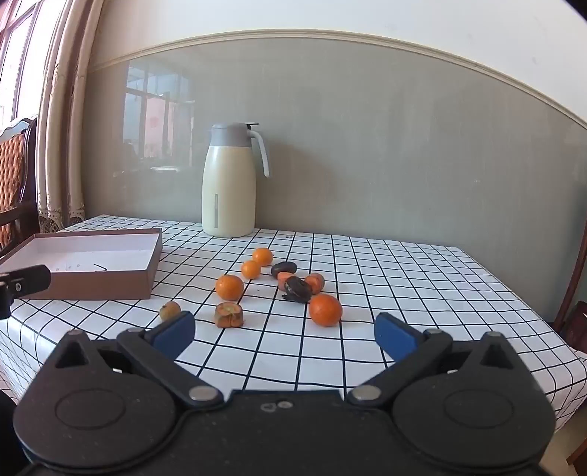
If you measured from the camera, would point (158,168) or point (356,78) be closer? Point (356,78) is nearer the lens.
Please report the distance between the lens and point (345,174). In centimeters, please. Approximately 71.3 centimeters.
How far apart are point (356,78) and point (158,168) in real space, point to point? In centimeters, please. approx 63.2 centimeters
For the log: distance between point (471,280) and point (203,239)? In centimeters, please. Roughly 61.6 centimeters.
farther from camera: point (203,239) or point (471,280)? Point (203,239) lies farther out.
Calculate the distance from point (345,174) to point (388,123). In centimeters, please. approx 18.8 centimeters
